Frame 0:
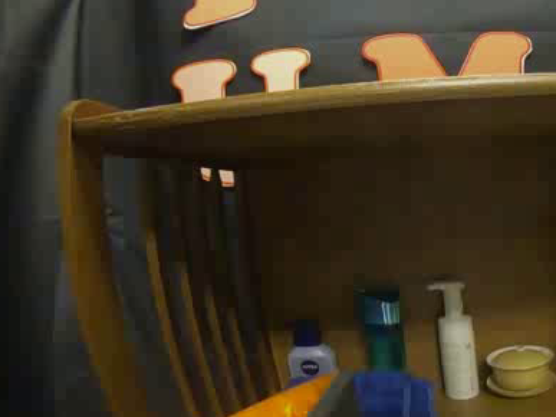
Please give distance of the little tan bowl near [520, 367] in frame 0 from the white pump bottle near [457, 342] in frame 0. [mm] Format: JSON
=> {"value_mm": 94}
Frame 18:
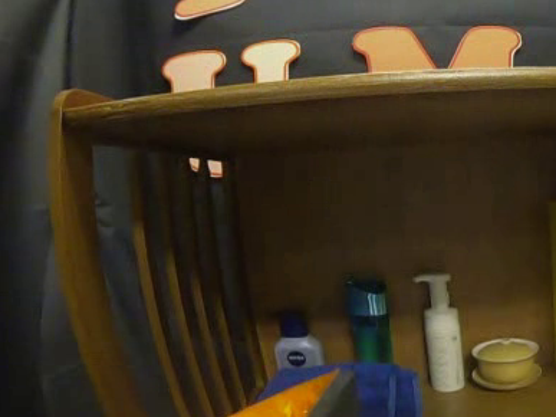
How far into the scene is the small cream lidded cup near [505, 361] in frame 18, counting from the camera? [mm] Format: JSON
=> {"value_mm": 537}
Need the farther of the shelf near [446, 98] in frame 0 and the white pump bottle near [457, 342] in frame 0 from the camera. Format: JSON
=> {"value": "white pump bottle"}
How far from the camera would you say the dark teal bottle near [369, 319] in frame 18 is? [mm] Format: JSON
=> {"value_mm": 609}
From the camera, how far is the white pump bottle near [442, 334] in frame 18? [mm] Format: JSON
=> {"value_mm": 591}
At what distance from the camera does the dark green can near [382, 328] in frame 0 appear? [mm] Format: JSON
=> {"value_mm": 600}
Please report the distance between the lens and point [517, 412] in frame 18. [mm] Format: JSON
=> {"value_mm": 490}
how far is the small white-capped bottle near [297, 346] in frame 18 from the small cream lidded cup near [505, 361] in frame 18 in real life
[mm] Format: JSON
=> {"value_mm": 281}
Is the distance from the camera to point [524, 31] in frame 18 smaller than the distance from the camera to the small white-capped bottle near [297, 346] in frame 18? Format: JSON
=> {"value": false}
